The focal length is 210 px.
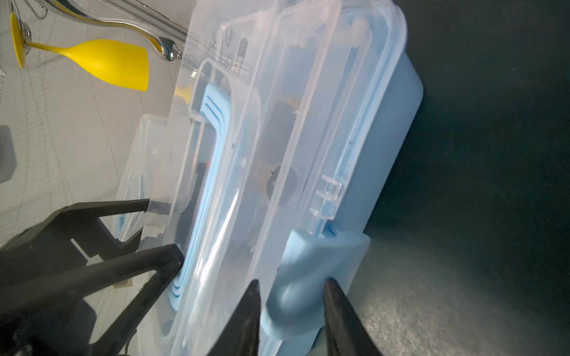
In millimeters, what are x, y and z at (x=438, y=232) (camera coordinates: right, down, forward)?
(100, 33, 137)

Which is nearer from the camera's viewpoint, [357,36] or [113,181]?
[357,36]

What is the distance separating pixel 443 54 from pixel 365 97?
0.103m

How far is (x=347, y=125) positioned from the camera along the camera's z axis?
0.324ft

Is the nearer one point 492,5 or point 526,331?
point 526,331

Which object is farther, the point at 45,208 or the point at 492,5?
the point at 45,208

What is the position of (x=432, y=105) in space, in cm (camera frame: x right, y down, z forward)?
(10.5, -4.8, 14.8)

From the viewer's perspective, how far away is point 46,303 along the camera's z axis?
0.327 ft

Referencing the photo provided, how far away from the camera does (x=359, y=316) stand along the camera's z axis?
0.167m

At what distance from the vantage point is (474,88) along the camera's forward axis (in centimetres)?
13.2

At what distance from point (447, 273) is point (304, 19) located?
0.158m

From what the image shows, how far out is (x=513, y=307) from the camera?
11.1cm

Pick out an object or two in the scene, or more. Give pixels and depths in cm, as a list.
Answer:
- lid [275,88]: 9.3 cm
- latch [306,259]: 9.5 cm

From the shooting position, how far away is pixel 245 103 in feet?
0.325

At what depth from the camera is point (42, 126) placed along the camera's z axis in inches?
19.88

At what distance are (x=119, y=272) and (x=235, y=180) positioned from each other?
9.0 cm

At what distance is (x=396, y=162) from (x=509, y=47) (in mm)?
86

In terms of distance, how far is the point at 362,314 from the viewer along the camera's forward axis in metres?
0.165
